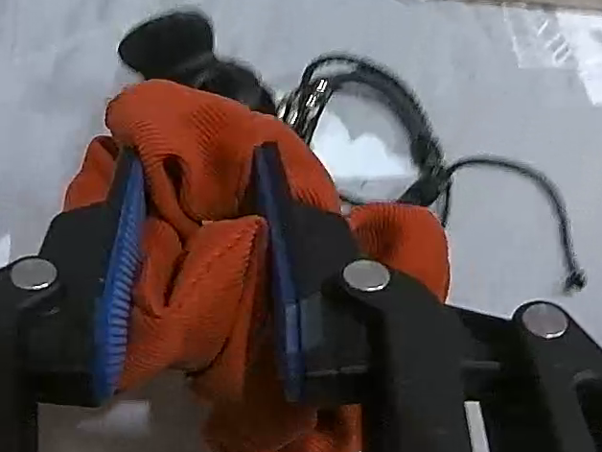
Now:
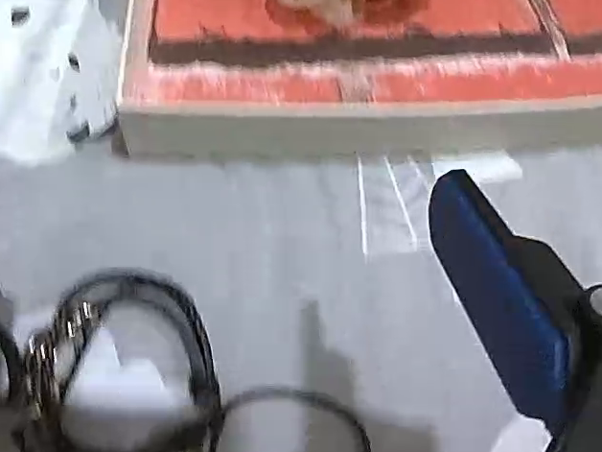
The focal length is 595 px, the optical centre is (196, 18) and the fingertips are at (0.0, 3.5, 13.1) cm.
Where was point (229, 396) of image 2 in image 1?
[450, 161]
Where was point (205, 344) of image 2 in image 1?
[423, 119]
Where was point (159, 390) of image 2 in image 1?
[386, 159]
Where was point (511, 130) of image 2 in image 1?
out of view
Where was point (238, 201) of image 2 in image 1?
[418, 21]
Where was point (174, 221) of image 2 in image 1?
[373, 31]
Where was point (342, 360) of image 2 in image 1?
[524, 139]
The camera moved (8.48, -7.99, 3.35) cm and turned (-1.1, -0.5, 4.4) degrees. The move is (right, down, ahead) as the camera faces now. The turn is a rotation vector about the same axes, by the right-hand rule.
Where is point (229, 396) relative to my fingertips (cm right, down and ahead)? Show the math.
Same point in image 1: (450, 161)
Lens distortion: too large to triangulate
Depth by eye ≈ 16.2 cm
Right of the camera ≈ 1.1 cm
Down from the camera ≈ 12.1 cm
Offset = (right, down, depth) - fingertips = (1.1, 12.1, 16.2) - (0.0, 3.5, 13.1) = (1.1, 8.6, 3.1) cm
Between the fingers? no
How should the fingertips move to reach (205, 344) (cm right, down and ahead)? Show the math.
Same point in image 1: (423, 119)
Lens distortion: too large to triangulate
Depth by eye ≈ 17.3 cm
Right of the camera ≈ 0.3 cm
Down from the camera ≈ 10.6 cm
Offset = (right, down, depth) - fingertips = (0.3, 10.6, 17.3) - (0.0, 3.5, 13.1) = (0.3, 7.1, 4.2) cm
Between the fingers? no
